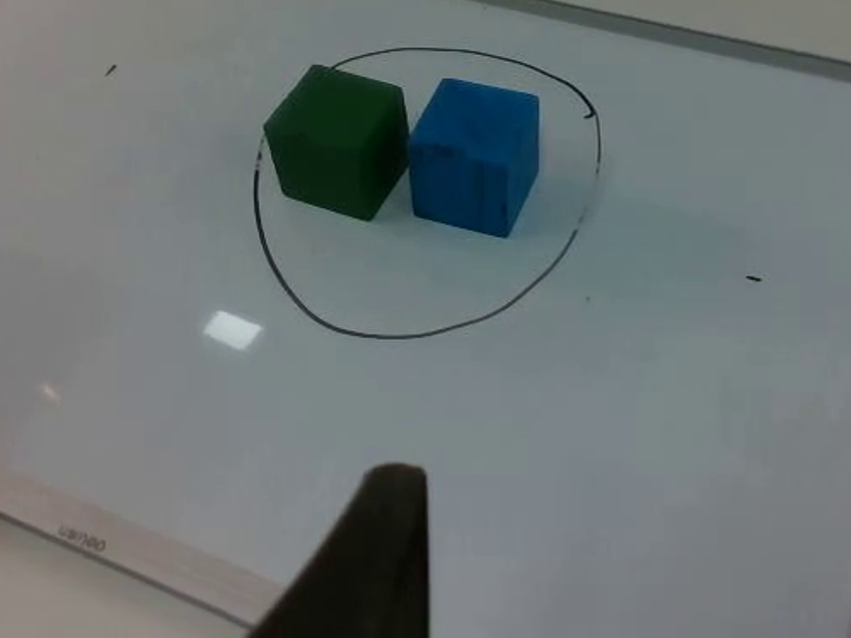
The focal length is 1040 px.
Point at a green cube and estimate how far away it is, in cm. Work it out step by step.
Pixel: (338, 133)
Edges: (319, 205), (354, 75)
Span in pixels = √((354 - 319)² + (205 - 75)²) = 135 px
Actual span ≈ 6.7 cm
Depth = focal length × actual span / span in pixels = 1040 × 6.7 / 135 = 51.6 cm
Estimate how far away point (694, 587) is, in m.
0.390
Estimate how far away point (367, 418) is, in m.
0.443
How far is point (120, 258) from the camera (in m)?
0.509
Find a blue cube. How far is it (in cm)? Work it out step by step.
Pixel: (474, 144)
Edges: (460, 225), (487, 86)
Span in pixels = √((487 - 460)² + (225 - 86)²) = 142 px
Actual span ≈ 6.8 cm
Depth = focal length × actual span / span in pixels = 1040 × 6.8 / 142 = 49.8 cm
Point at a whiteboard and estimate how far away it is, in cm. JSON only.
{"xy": [660, 449], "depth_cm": 42.8}
